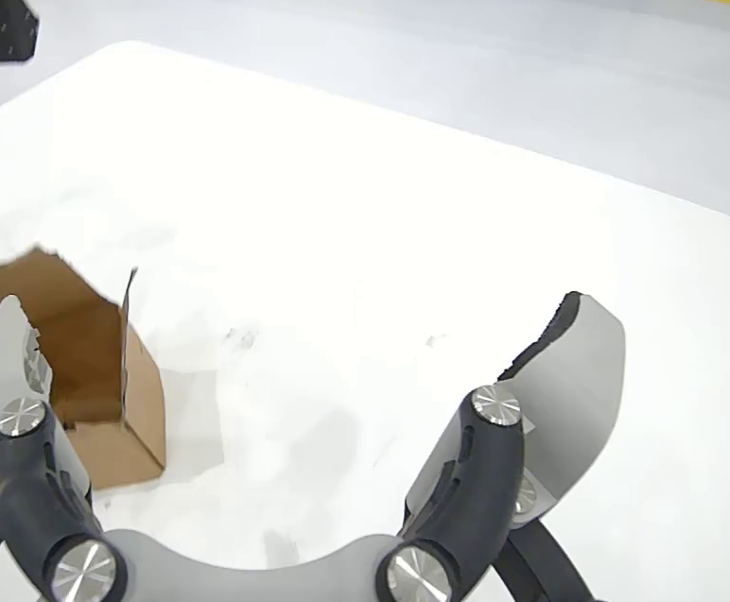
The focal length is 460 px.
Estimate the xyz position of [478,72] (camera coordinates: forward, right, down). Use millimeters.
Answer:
(1779, 422, -861)

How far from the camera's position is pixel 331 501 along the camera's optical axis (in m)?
0.27

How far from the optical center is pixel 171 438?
0.29 meters

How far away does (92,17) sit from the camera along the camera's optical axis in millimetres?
2402

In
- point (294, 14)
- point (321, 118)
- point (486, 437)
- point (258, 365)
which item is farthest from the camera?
point (294, 14)

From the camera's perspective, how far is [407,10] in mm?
2143

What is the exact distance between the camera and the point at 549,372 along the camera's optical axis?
83 mm

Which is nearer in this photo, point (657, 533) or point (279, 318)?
point (657, 533)

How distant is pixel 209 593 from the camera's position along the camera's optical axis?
59mm

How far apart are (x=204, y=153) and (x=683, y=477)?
18.75 inches

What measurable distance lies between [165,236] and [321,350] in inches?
7.59

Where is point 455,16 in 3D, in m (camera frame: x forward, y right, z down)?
(2.065, 0.401, -1.273)

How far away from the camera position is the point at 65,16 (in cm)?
245.2

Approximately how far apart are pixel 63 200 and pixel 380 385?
39.0 centimetres

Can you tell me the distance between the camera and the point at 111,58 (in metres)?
0.64

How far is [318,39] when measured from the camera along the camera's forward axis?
2035 mm

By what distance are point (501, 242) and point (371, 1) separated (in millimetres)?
2343

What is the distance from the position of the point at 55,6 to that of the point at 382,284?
3.64 meters

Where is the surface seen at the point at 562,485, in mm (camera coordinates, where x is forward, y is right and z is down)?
(81, 31, 30)

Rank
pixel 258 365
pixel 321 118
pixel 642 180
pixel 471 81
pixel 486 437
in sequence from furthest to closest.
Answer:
pixel 471 81, pixel 642 180, pixel 321 118, pixel 258 365, pixel 486 437

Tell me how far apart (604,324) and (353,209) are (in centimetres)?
33.8

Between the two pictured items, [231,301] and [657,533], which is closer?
[657,533]

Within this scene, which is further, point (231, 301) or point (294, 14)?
point (294, 14)
